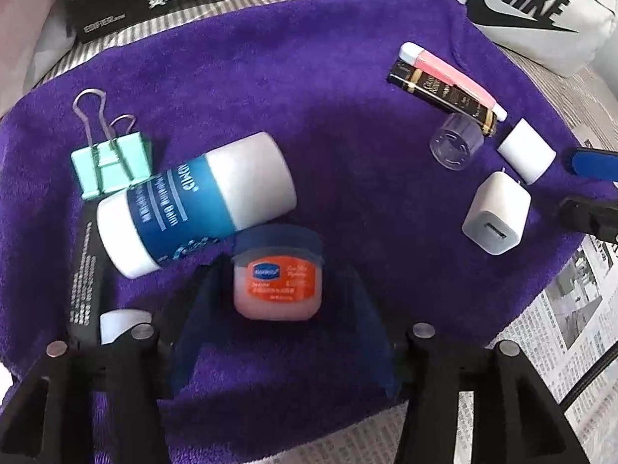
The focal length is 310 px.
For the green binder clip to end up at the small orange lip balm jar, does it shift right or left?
right
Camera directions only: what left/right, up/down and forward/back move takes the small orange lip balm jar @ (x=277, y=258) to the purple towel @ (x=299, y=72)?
13 mm right, 101 mm up and 75 mm forward
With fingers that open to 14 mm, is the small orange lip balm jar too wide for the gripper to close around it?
yes
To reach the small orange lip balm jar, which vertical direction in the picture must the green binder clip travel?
down
